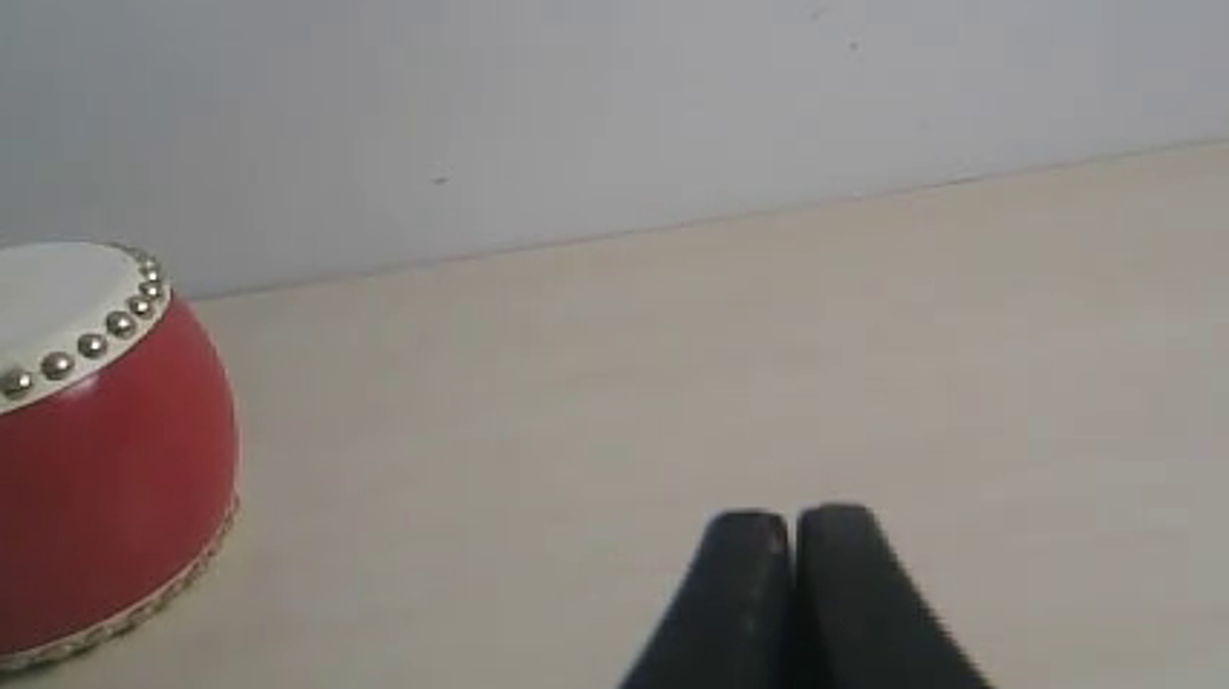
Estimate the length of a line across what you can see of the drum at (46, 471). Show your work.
Physical span ~ 14.0 cm
Endpoints: (46, 243), (46, 661)
Apparent span = 661 - 243 = 418 px
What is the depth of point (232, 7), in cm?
62.6
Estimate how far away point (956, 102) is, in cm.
68.9
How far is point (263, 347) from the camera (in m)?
0.638
